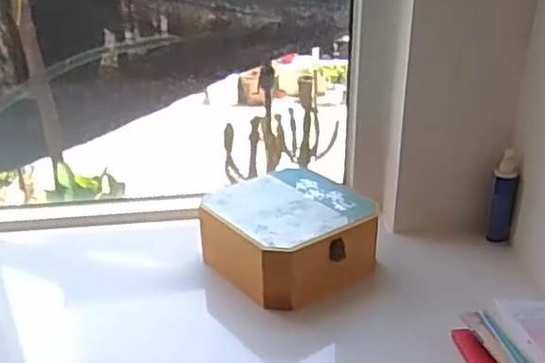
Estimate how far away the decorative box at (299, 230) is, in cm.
107.0
